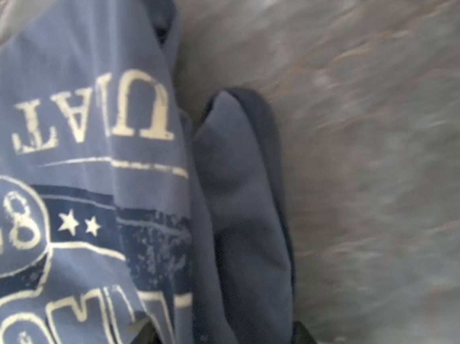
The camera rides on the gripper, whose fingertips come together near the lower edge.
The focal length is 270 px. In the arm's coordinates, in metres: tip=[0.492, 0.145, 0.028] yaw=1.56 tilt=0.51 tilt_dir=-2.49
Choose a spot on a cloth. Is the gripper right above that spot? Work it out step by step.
Cloth: pixel (43, 216)
Going straight down, the gripper lands at: (223, 332)
Error right in the picture ≈ -0.073 m
Error up in the picture ≈ 0.036 m
Picture right, in the arm's axes = (cos(yaw), sin(yaw)) = (cos(1.56), sin(1.56)) = (0.011, 1.000)
Picture up, in the arm's axes = (-sin(yaw), cos(yaw)) = (-1.000, 0.011)
Move = error right * picture right + error up * picture up = -0.073 * (0.011, 1.000) + 0.036 * (-1.000, 0.011) = (-0.037, -0.073) m
Target = tip + move = (0.492, 0.145) + (-0.037, -0.073) = (0.455, 0.072) m
Distance to move = sqrt((-0.037)^2 + (-0.073)^2) = 0.082 m
Lined up (within 0.02 m)? 0.082 >= 0.02, so no
